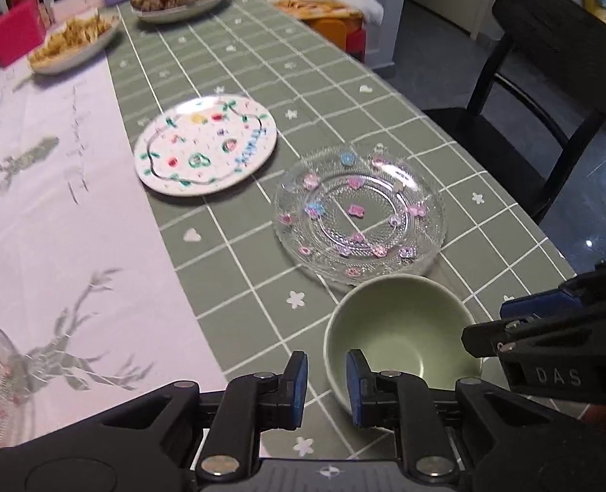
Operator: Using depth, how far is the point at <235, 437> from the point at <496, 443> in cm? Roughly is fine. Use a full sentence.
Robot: The point at <496, 443> lies at a distance from the point at <235, 437> of about 5 cm.
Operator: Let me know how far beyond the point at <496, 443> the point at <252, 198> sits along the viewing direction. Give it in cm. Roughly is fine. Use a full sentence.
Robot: Depth-wise, the point at <252, 198> exceeds the point at <496, 443> by 27 cm.
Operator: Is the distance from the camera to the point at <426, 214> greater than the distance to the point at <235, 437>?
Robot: yes
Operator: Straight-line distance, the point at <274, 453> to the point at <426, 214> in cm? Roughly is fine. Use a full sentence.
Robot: The distance from the point at <274, 453> to the point at <426, 214> is 23 cm.
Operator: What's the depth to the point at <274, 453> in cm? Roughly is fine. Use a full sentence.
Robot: The picture puts the point at <274, 453> at a depth of 22 cm.
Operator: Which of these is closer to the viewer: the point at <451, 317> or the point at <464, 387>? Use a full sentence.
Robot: Between the point at <451, 317> and the point at <464, 387>, the lens is nearest to the point at <464, 387>.
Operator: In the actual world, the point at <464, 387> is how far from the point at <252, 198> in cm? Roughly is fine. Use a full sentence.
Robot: The real-world distance between the point at <464, 387> and the point at <252, 198> is approximately 27 cm.
